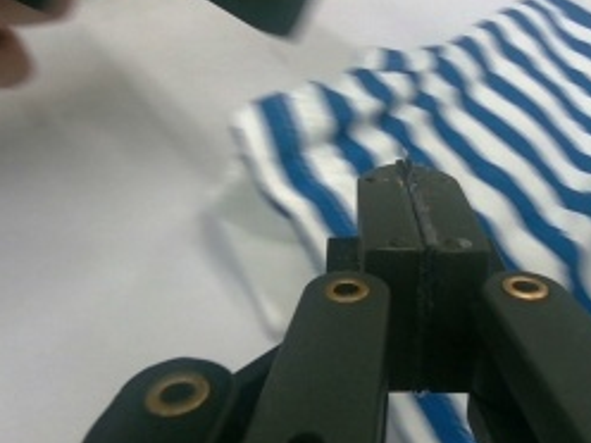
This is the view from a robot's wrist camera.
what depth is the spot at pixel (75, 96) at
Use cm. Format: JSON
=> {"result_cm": 25.3}
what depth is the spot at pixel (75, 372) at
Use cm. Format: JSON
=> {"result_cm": 16.7}
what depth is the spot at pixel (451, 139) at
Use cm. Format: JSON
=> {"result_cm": 18.4}
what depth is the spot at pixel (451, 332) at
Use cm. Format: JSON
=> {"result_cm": 7.8}
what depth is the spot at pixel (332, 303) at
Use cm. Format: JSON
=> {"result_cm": 7.0}
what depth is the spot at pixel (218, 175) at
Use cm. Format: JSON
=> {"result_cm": 20.8}
